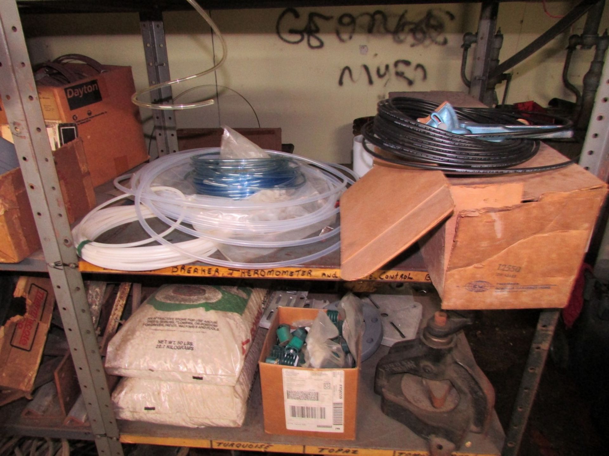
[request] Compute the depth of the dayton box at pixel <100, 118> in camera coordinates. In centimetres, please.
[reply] It's 123.5 cm away.
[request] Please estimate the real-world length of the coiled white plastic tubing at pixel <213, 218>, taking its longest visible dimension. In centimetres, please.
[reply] I'd guess 52.6 cm.
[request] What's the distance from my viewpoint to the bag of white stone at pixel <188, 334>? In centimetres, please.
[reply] 108.3 cm from the camera.
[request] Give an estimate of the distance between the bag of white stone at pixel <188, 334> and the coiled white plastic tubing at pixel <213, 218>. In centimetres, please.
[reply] 28.6 cm
